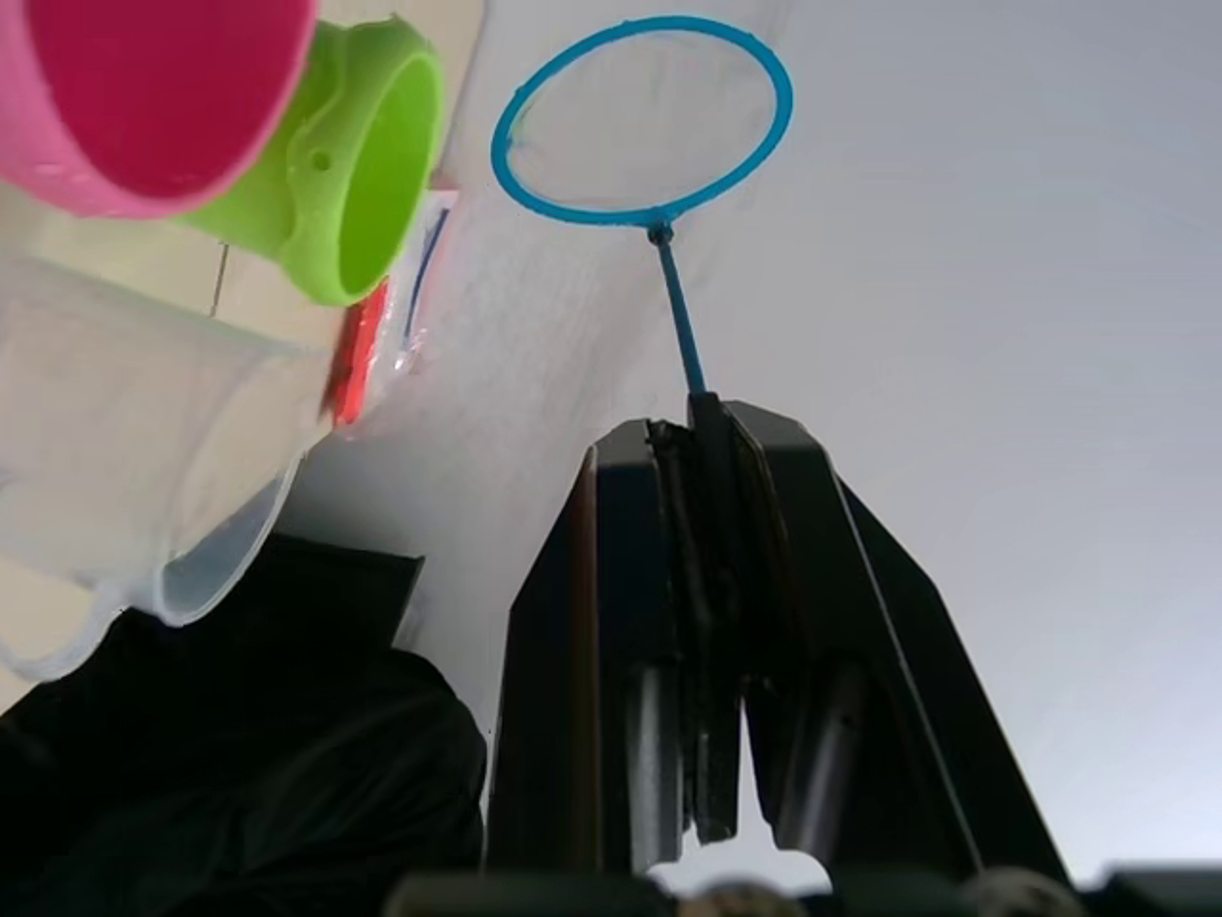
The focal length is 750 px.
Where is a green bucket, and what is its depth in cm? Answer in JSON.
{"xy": [325, 205], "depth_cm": 28.9}
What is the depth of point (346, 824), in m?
0.772
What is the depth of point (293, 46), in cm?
22.9
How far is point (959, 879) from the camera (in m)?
0.062
